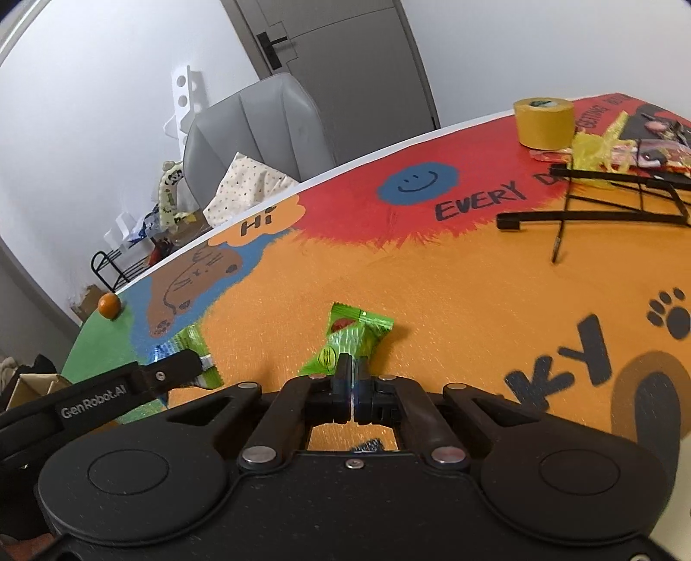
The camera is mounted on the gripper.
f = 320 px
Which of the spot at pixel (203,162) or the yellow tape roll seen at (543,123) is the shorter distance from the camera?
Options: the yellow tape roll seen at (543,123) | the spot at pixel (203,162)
the yellow tape roll seen at (543,123)

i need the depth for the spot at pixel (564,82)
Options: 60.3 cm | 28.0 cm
60.3 cm

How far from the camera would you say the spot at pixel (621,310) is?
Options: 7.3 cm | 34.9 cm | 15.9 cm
15.9 cm

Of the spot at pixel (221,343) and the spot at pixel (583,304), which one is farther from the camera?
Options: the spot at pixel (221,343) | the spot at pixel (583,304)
the spot at pixel (221,343)

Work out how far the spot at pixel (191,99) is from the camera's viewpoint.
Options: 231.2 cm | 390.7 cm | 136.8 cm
136.8 cm

